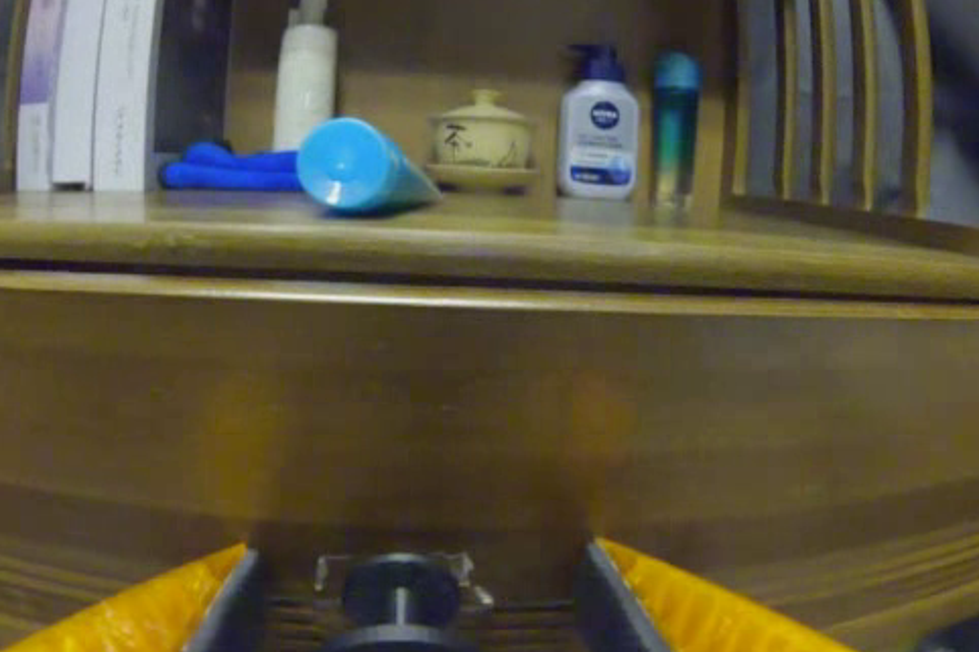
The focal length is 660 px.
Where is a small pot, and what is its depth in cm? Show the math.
Location: (478, 133)
Edges: (431, 128), (533, 128)
Size in the image = 533 - 431 = 102 px
Real size: about 7.0 cm
Distance = focal length * real size / size in the image = 660 * 7.0 / 102 = 45.3 cm
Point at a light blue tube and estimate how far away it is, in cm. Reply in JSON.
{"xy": [360, 179], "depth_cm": 19.8}
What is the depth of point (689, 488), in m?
0.15
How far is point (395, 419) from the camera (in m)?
0.14
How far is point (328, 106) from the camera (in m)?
0.47
